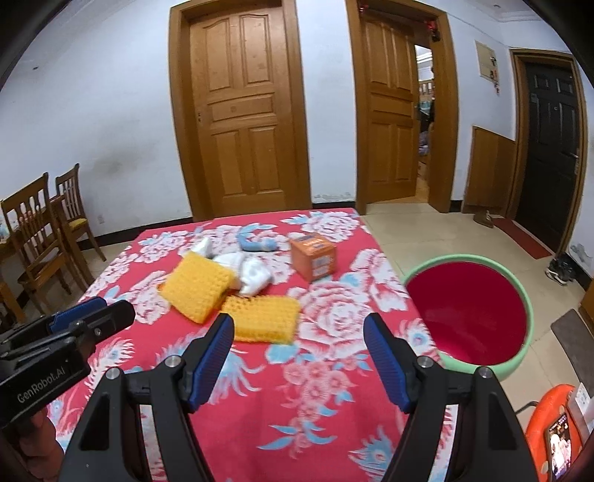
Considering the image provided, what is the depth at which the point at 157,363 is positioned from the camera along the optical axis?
0.19 metres

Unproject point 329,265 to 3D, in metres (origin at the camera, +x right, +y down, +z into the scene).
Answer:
(0.042, 0.010, 0.294)

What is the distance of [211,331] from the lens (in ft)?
0.32

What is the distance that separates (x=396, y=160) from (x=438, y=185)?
0.47 meters

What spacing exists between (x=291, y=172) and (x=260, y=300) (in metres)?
1.68

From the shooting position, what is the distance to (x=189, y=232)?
0.47 m

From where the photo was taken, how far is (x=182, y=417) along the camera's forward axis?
0.159 ft

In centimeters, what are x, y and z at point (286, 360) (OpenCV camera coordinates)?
(-1.1, 9.6, 19.9)

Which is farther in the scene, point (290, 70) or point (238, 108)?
point (238, 108)

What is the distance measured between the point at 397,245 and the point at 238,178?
4.399 ft

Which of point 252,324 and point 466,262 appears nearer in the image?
point 252,324

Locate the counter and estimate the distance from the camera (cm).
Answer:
[334, 371], 18.5 cm

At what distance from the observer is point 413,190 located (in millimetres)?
2104

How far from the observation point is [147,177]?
148.6cm

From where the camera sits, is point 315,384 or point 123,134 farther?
point 123,134

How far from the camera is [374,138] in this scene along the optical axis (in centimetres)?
167.6

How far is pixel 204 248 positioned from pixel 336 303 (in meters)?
0.22

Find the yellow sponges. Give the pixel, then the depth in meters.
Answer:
[260,319], 0.223 meters

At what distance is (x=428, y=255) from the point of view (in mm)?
1257
